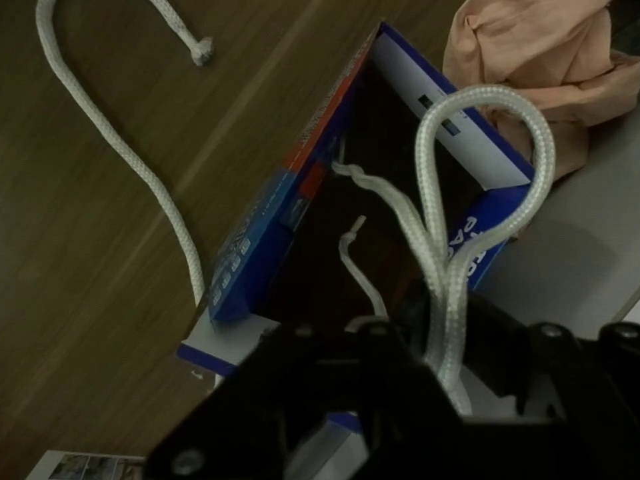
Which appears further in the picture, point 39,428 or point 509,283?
point 39,428

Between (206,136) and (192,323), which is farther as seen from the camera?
(206,136)

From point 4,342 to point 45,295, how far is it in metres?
0.072

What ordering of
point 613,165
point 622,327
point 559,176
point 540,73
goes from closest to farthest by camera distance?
point 622,327, point 540,73, point 613,165, point 559,176

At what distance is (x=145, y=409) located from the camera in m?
0.605

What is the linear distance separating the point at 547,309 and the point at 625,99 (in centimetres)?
23.9

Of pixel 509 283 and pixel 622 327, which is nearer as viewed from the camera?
pixel 622 327

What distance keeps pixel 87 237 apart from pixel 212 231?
0.135 m

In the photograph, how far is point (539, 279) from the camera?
0.501m

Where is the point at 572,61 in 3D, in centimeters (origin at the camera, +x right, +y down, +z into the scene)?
(24.9, -17.6, 46.9)

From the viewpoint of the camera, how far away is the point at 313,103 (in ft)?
1.816

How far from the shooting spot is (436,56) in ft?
1.822

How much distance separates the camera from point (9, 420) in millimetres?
592

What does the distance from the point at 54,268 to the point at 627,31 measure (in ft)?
2.255

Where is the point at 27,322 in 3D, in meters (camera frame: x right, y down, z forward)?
(-0.330, 0.093, 0.573)

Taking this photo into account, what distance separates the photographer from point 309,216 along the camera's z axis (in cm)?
55.9

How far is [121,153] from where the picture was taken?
1.769ft

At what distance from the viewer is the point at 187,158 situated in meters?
0.552

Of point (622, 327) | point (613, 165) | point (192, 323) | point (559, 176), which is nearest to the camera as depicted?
point (622, 327)

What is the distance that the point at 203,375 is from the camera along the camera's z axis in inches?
23.75

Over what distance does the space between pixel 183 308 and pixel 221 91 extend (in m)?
0.252

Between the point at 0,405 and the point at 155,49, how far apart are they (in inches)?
17.46

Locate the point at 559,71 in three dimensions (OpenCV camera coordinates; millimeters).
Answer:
(239, -168, 475)
